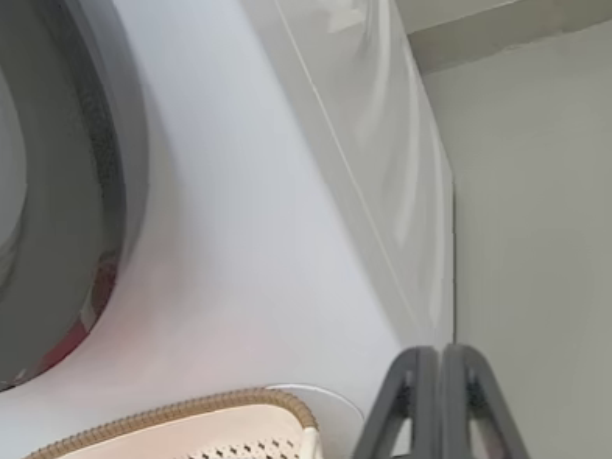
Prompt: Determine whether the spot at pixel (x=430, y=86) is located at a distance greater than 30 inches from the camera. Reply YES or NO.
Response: YES

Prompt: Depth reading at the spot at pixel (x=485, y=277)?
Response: Approximately 33.1 inches

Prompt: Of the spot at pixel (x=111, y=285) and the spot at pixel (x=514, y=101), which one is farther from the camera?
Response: The spot at pixel (x=514, y=101)

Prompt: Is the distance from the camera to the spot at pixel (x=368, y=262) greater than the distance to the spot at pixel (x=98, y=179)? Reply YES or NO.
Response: YES

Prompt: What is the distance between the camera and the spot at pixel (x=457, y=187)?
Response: Approximately 39.6 inches

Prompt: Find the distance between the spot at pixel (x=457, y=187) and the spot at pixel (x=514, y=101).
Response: Approximately 8.6 inches

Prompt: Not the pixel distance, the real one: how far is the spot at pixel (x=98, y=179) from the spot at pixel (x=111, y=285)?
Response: Approximately 3.2 inches

